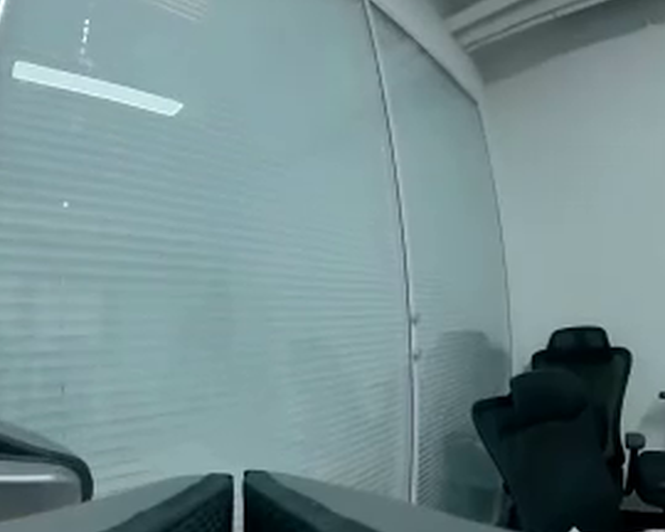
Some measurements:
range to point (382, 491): 92 cm.
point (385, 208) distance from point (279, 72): 46 cm.
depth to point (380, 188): 106 cm.
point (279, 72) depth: 82 cm.
